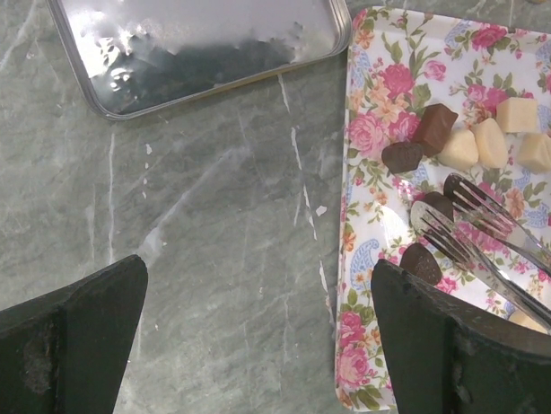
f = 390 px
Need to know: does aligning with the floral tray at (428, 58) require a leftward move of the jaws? nope
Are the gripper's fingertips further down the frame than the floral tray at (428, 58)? yep
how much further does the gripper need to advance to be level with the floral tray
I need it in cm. ~20.6 cm
